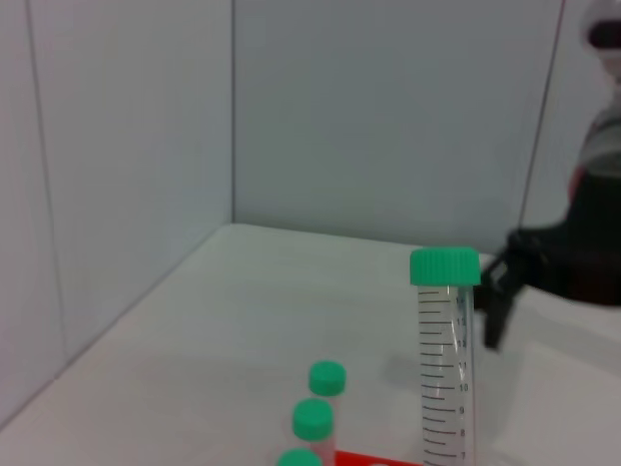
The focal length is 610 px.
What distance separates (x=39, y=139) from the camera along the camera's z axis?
439mm

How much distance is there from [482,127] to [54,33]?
50.3cm

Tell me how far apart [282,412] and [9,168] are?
267mm

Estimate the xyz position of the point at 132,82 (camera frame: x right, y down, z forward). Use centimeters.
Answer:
(-15.9, -13.4, 54.8)

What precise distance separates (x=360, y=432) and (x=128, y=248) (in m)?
0.280

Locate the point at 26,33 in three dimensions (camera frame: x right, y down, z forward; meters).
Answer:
(-0.190, -0.134, 0.412)

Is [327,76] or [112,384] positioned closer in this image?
[112,384]

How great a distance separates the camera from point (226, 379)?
0.515 metres

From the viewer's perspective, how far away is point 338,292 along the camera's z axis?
67.7 centimetres

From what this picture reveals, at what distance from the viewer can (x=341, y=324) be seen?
61.2 cm

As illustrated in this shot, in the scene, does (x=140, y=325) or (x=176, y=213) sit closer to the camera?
(x=140, y=325)

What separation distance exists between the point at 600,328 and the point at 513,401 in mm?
186

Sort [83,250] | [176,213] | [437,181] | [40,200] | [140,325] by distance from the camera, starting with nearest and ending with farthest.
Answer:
[40,200] < [83,250] < [140,325] < [176,213] < [437,181]

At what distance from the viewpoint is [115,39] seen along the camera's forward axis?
1.688ft

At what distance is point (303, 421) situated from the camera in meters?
0.298

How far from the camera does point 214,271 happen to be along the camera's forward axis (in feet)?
2.304

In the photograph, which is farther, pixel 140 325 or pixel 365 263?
pixel 365 263

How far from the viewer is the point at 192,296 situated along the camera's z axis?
643 millimetres

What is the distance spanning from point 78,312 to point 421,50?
1.584 feet

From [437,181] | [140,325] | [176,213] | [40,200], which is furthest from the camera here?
[437,181]

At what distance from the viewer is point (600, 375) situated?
0.562 meters

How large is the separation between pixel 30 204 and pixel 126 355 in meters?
0.165

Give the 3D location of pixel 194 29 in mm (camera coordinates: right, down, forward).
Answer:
(-123, -217, 655)
